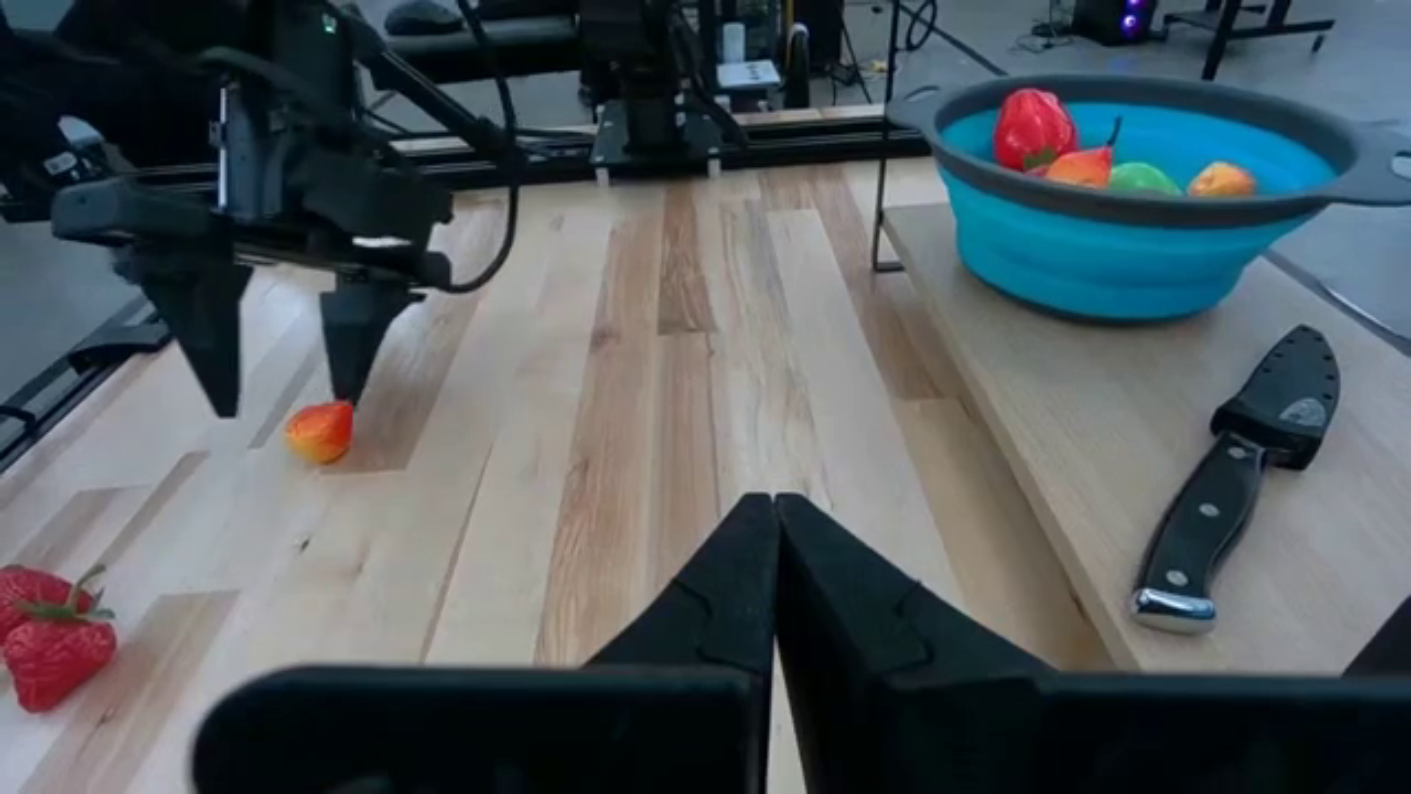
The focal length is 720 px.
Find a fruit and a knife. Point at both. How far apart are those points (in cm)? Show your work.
Fruit: at (320, 426), depth ~ 37.7 cm
Knife: at (1271, 420), depth ~ 27.8 cm
Gap across the image ~ 42.4 cm
Depth gap = 37.7 - 27.8 = 9.9 cm
Straight-line distance = sqrt(gap across the image**2 + depth gap**2) = sqrt(42.4**2 + 9.9**2) = 43.5 cm
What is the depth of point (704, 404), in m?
0.407
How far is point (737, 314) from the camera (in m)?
0.482
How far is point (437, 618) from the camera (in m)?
0.303
